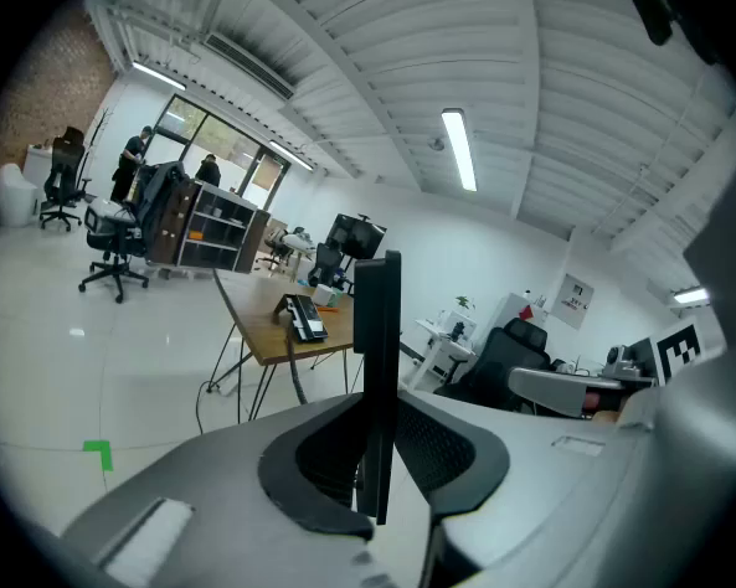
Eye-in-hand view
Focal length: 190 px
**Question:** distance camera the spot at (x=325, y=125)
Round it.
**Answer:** 2.3 metres

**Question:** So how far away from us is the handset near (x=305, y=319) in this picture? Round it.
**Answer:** 0.6 metres

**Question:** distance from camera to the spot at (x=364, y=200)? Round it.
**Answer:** 3.4 metres

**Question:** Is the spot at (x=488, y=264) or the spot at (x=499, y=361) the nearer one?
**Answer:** The spot at (x=499, y=361)

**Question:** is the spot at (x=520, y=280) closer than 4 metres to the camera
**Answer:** Yes

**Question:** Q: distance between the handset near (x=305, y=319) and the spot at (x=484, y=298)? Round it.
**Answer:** 2.4 metres

